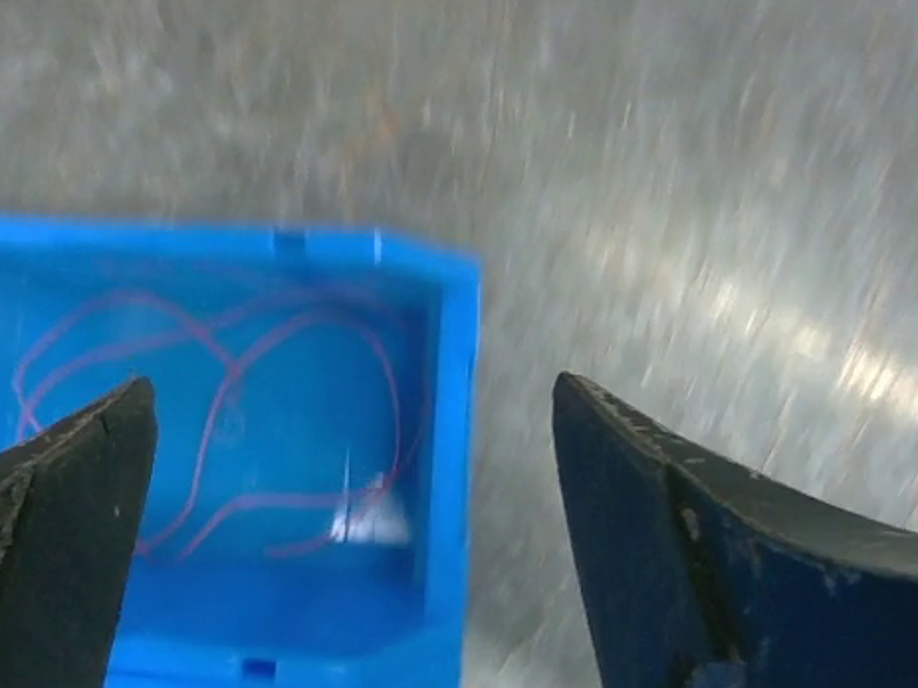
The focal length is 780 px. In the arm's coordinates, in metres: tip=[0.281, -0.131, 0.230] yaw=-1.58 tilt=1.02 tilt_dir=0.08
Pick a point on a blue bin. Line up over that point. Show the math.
Blue bin: pixel (300, 570)
Where the gripper would land: (423, 408)
Error right in the image ≈ -0.057 m
Error up in the image ≈ -0.073 m
Image right, in the arm's axes = (cos(yaw), sin(yaw)) = (cos(-1.58), sin(-1.58)) = (-0.009, -1.000)
Image up, in the arm's axes = (-sin(yaw), cos(yaw)) = (1.000, -0.009)
Move = error right * image right + error up * image up = -0.057 * (-0.009, -1.000) + (-0.073) * (1.000, -0.009) = (-0.072, 0.058) m
New position = tip + move = (0.281, -0.131) + (-0.072, 0.058) = (0.209, -0.073) m
Length of the move = sqrt((-0.072)^2 + 0.058^2) = 0.092 m
Lined up to begin with (within 0.02 m)? 0.092 >= 0.02, so no
